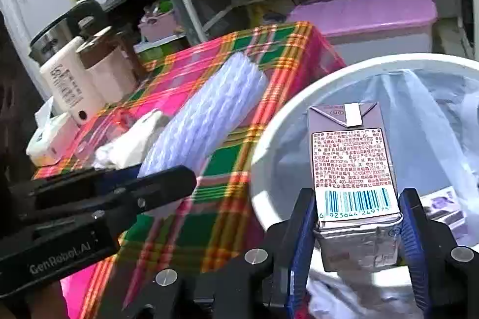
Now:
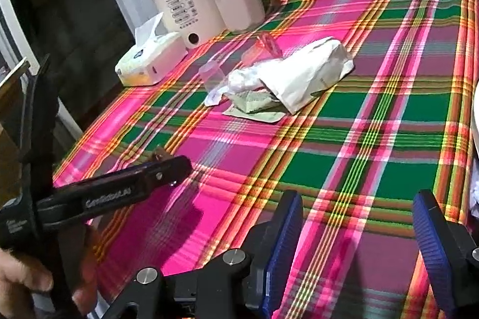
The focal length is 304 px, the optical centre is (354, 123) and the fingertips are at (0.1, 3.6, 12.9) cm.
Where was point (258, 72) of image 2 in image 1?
[114, 147]
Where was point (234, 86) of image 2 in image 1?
[101, 161]
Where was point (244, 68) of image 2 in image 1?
[106, 145]
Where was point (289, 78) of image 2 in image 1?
[126, 153]
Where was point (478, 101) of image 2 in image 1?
[261, 148]
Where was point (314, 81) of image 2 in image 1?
[147, 151]
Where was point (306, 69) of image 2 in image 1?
[138, 143]
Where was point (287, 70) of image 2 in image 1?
[125, 146]
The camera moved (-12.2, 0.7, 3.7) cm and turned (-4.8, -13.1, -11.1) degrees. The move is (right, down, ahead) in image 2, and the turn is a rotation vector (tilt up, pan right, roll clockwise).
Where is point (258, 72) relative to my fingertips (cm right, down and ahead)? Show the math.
Match in image 1: (114, 147)
Lens distortion: too large to triangulate
Depth ≈ 32.0 cm
Right of the camera ≈ -10.6 cm
Down from the camera ≈ -5.7 cm
From the fingertips = (right, down, depth) − fingertips = (-10.6, -5.7, 32.0) − (0.1, 3.6, 12.9) = (-10.7, -9.3, 19.1) cm
Between the fingers? no
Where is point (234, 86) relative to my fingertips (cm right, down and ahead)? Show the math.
Match in image 1: (101, 161)
Lens distortion: too large to triangulate
Depth ≈ 32.4 cm
Right of the camera ≈ -13.7 cm
Down from the camera ≈ -4.3 cm
From the fingertips = (right, down, depth) − fingertips = (-13.7, -4.3, 32.4) − (0.1, 3.6, 12.9) = (-13.8, -7.9, 19.5) cm
Between the fingers? no
